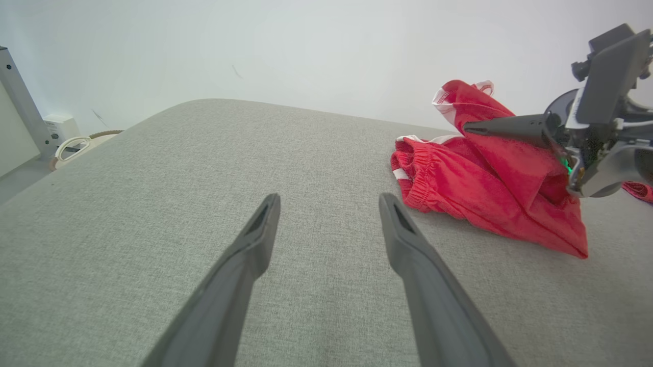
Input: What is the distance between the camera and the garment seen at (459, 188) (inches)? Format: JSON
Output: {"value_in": 8.4}
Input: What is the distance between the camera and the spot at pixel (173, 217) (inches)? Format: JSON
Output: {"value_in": 8.3}
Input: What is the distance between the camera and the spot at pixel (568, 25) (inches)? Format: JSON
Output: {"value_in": 18.8}
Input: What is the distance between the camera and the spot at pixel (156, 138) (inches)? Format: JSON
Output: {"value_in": 12.6}
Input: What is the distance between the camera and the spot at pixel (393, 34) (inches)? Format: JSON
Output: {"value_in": 20.6}
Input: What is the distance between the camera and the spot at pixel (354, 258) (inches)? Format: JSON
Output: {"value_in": 7.7}
